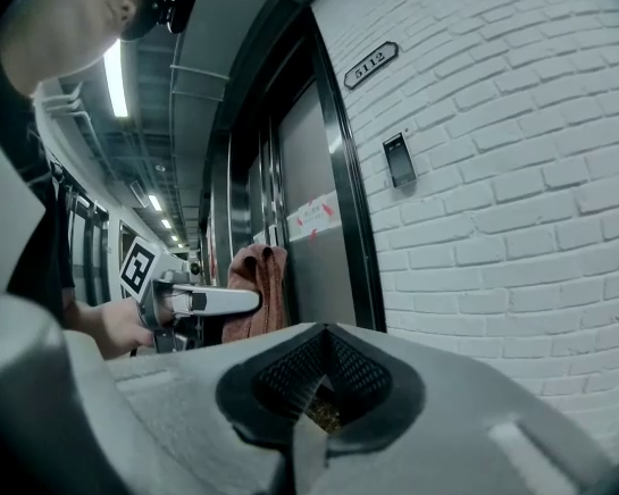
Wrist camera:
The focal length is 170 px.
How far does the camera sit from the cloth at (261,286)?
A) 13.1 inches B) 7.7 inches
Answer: B)
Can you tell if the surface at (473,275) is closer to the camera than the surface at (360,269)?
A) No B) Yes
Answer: B)
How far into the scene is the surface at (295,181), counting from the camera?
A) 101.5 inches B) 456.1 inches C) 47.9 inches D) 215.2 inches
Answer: C)
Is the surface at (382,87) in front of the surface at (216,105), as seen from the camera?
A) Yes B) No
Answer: A)
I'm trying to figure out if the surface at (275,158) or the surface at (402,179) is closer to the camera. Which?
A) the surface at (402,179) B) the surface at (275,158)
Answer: A)
